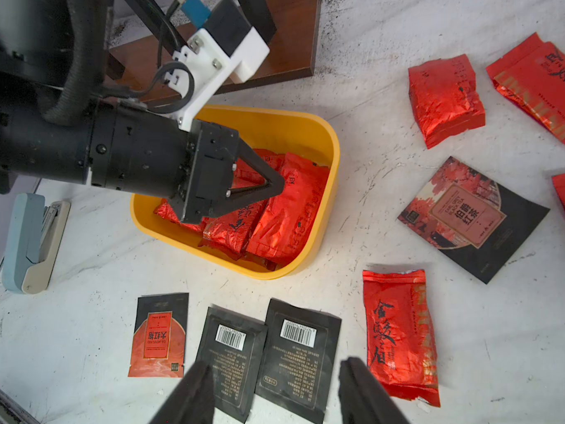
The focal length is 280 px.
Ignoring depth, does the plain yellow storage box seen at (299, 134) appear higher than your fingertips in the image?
yes
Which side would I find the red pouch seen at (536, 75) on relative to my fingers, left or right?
right
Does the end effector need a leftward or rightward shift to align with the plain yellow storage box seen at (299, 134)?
right
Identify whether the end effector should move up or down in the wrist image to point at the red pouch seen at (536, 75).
up
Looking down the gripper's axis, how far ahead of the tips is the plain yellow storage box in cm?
25.7
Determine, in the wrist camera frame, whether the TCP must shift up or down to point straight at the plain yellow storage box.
up
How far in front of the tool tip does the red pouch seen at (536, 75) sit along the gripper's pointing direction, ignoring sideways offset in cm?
23.1
